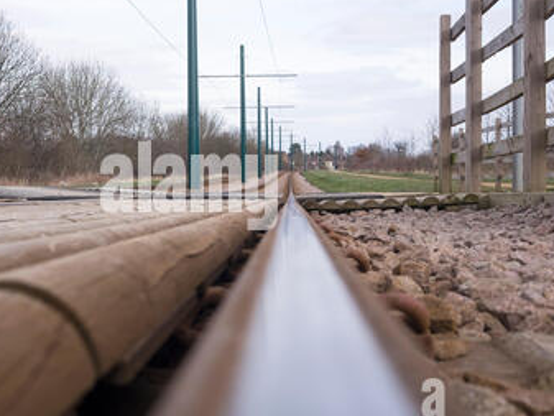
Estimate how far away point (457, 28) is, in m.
7.881
